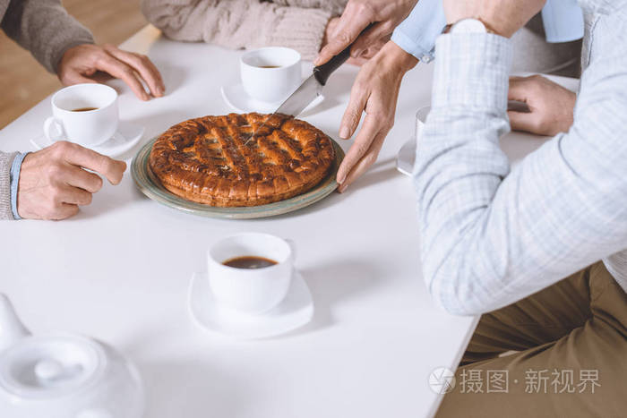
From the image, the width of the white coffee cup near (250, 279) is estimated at 97 millimeters.
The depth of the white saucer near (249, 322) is 1065 millimeters.
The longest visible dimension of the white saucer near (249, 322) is 143 millimeters.
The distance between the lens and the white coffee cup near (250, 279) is 1026 millimeters.
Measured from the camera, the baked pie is 1314 millimeters away.
